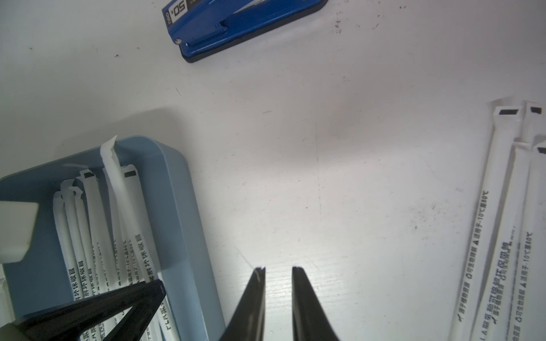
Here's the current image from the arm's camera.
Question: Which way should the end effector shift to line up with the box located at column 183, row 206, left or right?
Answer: left

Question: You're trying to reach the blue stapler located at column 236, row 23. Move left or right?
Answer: left

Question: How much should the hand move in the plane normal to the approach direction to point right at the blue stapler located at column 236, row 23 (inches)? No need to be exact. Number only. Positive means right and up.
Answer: [-1, 5]

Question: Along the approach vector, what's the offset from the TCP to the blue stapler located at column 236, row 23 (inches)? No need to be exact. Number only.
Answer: 6

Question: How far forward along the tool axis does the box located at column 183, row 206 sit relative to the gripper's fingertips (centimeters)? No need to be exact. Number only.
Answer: 8

